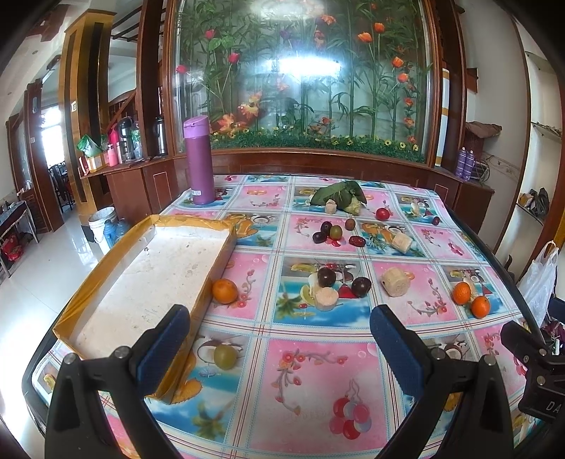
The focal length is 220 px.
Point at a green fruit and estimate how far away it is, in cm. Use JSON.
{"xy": [225, 357], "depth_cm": 18.6}
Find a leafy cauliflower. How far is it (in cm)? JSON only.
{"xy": [340, 196], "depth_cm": 47.3}
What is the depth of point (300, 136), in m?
1.257
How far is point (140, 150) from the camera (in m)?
1.304
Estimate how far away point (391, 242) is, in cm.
38.1
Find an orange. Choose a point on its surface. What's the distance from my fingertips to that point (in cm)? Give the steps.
Where the fingertips would meet: at (278, 299), depth ~ 13.1 cm
Orange: at (225, 291), depth ~ 25.4 cm
Forward = object depth - fingertip depth = 25.4 - 13.1 = 12.3 cm
Right of the fingertips ~ -6.5 cm
Down from the fingertips ~ 2.3 cm
Total distance = sqrt(forward**2 + right**2 + down**2) = sqrt(12.3**2 + (-6.5)**2 + 2.3**2) = 14.1 cm
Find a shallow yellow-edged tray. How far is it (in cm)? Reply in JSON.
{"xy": [105, 268], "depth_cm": 26.0}
